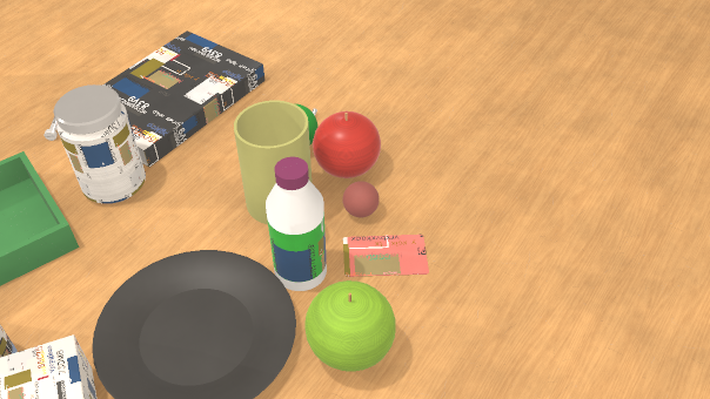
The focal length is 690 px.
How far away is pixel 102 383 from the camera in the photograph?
59.9cm

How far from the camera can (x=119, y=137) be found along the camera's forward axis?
72.6 cm

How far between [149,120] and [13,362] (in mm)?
370

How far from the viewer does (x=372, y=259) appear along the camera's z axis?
0.722 m

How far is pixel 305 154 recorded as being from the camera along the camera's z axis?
27.95 inches

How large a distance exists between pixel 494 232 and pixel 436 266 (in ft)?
0.261

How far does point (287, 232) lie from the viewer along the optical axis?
0.631 metres

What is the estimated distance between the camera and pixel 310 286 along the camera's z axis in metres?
0.693

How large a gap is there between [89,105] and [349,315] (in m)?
0.366

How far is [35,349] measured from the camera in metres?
0.575

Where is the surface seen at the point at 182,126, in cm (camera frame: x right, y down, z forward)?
(-21.4, -9.1, 84.3)

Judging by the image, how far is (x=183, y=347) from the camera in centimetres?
64.0

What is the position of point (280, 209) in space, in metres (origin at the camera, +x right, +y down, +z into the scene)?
(-0.068, 0.009, 0.620)

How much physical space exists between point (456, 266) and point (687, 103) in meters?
0.402
